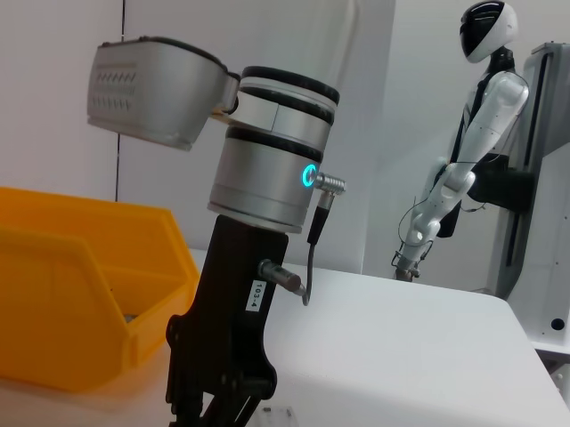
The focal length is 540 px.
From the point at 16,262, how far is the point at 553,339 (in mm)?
1919

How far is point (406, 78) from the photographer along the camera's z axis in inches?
90.55

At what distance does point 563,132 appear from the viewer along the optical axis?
5.878ft

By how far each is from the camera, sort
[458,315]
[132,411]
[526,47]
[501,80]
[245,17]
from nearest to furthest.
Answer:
[132,411] → [458,315] → [245,17] → [501,80] → [526,47]

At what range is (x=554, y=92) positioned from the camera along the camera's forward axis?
1789 millimetres

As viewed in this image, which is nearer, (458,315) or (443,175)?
(458,315)

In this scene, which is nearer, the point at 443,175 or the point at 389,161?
the point at 443,175

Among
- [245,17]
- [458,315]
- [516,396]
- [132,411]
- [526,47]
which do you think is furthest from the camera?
[526,47]

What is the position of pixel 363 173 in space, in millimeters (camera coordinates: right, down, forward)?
(122, -62, 784)

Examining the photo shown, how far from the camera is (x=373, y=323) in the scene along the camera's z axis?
1.944ft

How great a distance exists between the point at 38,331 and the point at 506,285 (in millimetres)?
1859

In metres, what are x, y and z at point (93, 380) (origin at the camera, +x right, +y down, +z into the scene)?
(-0.128, 0.114, 0.380)

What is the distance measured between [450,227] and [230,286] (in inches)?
72.70

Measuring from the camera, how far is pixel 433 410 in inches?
16.61

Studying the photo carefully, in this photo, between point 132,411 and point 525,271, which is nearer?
point 132,411

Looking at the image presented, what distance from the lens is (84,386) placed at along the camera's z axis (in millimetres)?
385

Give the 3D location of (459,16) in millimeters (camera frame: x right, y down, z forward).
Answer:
(727, -809, 2215)

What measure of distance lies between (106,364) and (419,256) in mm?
1711

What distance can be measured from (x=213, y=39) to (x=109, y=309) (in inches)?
21.56

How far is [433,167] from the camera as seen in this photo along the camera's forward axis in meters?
2.036

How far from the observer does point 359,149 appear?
0.780 meters

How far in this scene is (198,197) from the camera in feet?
2.759

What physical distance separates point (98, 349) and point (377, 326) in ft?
1.023
